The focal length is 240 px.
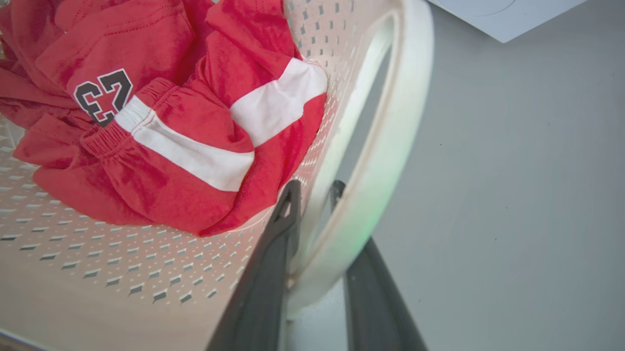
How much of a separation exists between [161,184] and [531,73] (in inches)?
15.41

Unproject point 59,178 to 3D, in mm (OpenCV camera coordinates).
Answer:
(-187, 5, 172)

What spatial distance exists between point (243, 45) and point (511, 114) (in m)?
0.285

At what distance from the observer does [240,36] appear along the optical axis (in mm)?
187

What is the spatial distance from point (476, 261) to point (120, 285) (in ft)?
1.022

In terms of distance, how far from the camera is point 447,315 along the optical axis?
0.817ft

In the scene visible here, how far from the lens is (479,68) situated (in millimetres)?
255

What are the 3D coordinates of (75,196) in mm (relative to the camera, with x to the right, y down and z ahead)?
(-177, 19, 175)

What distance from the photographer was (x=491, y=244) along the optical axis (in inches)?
9.99

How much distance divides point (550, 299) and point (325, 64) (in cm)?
36.0

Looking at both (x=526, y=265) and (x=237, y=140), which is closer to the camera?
(x=237, y=140)

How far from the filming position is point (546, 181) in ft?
0.849

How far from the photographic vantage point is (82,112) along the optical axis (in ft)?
0.602

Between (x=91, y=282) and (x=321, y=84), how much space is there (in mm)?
199

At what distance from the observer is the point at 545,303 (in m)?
0.258

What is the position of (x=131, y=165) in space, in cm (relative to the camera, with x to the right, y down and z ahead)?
(-13.2, -0.4, 17.5)

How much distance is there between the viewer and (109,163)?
174 millimetres

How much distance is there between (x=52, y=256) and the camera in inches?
5.02

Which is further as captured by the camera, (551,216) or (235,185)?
(551,216)

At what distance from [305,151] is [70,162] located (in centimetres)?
18.5

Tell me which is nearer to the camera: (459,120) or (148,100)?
(148,100)
